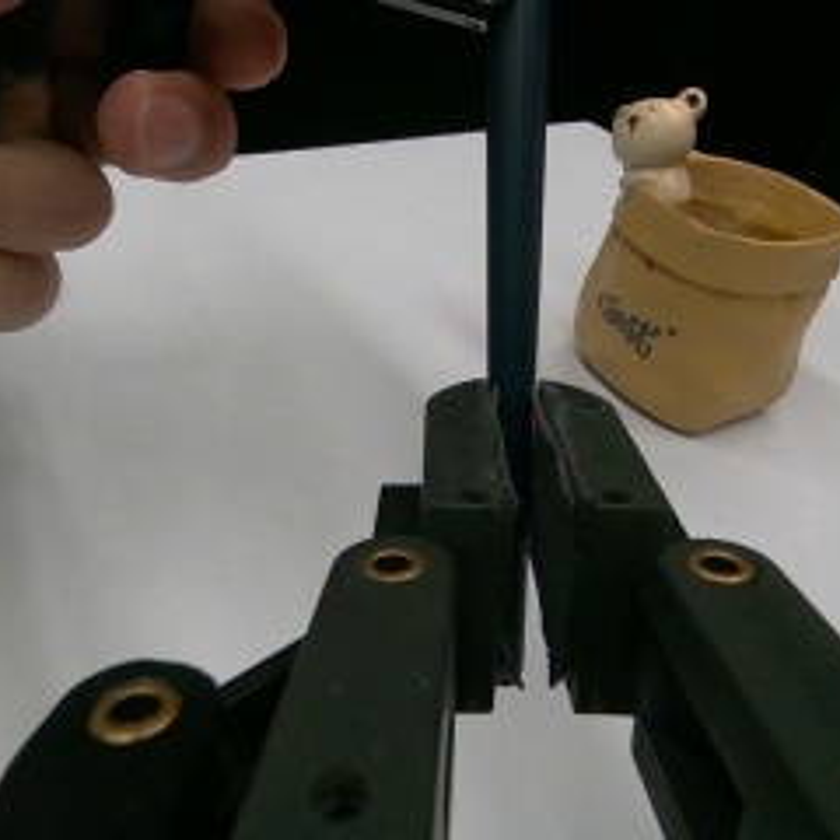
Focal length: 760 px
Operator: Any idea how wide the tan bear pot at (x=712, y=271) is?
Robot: 7.4 centimeters.
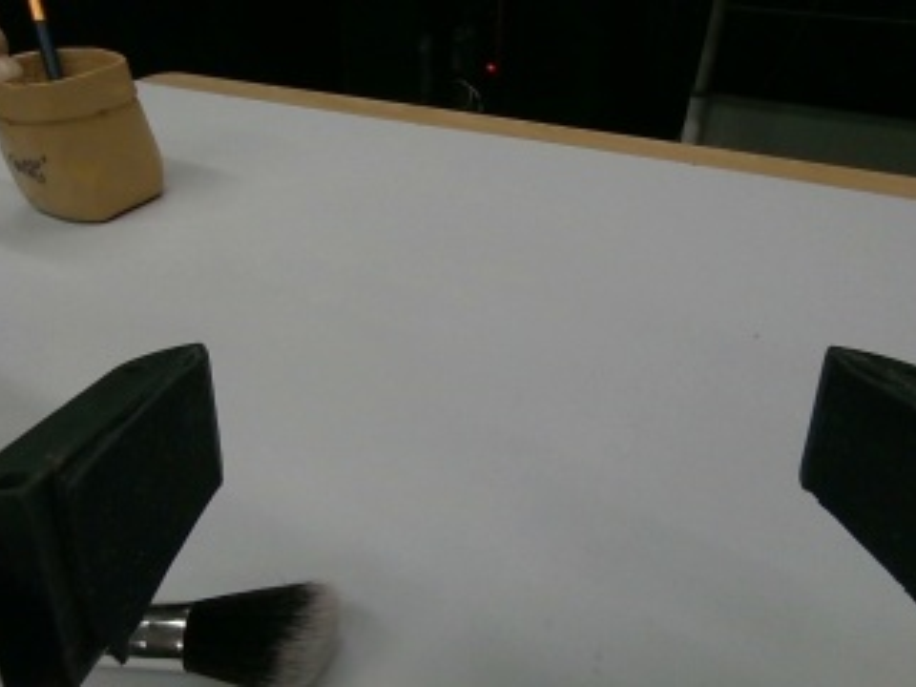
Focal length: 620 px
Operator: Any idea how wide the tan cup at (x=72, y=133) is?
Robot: 7.5 centimeters.
